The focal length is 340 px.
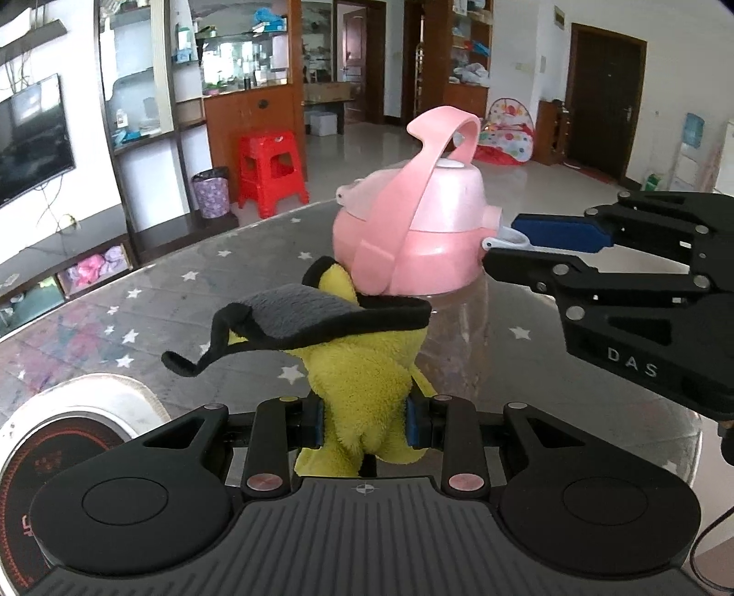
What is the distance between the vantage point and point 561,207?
103.12 inches

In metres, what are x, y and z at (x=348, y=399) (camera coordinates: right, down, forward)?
(-0.005, 0.031, 0.106)

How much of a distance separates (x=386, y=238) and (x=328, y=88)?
458.2cm

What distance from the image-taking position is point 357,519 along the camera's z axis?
0.05m

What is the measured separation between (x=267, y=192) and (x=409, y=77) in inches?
143.30

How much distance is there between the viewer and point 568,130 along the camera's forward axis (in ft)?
11.59

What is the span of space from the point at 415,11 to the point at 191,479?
5.59 meters

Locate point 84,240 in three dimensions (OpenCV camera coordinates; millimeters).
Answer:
(-1575, -340, 1421)

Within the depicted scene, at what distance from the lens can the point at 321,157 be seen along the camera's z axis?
3.31 metres

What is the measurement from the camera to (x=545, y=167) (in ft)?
11.83

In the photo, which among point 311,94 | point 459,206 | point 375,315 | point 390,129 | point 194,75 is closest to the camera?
point 375,315

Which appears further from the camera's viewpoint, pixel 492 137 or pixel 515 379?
pixel 492 137

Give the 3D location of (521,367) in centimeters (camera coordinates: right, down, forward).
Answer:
(16.3, 6.9, 32.6)

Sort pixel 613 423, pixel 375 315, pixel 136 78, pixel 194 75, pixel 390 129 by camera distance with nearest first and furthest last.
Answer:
pixel 375 315 < pixel 613 423 < pixel 136 78 < pixel 194 75 < pixel 390 129

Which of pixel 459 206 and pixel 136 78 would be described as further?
pixel 136 78

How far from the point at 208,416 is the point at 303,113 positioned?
2.69 metres

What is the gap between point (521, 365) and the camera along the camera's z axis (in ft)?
1.08

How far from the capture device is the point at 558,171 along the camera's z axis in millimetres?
3561

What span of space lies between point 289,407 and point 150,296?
16.45 inches

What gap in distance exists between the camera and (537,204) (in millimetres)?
2641

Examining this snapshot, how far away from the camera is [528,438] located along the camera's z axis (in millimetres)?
73

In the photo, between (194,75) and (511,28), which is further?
(511,28)

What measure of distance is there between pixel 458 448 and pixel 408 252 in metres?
0.11
